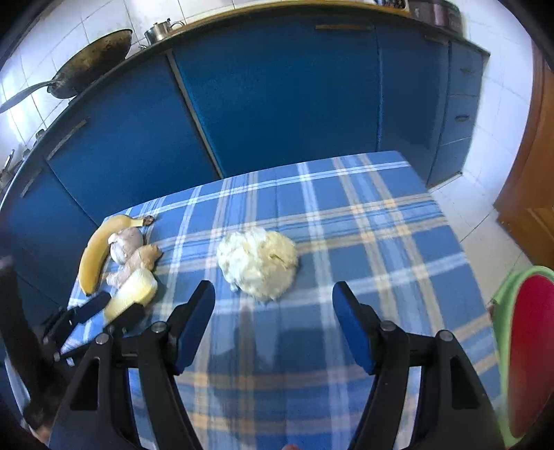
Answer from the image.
- Between the point at column 303, row 233 and the point at column 432, row 160, which is nearer the lens?
- The point at column 303, row 233.
- Which is further off, the point at column 174, row 161 or the point at column 140, row 104?
- The point at column 174, row 161.
- What depth would a depth sensor at the camera report for the point at column 172, row 243?
- About 23.5 cm.
- how far is it the point at column 308, row 166 to the point at column 174, row 161
- About 30.9 cm.
- Based on this photo, what's the distance between the point at column 432, row 160 and the point at column 172, row 243?
- About 98.6 cm.
- Tell me the distance from the viewpoint to the point at column 308, row 166.
- About 27.3 cm.
- Estimate how far from the lens the point at column 117, row 255 is.
- About 21.5 cm.
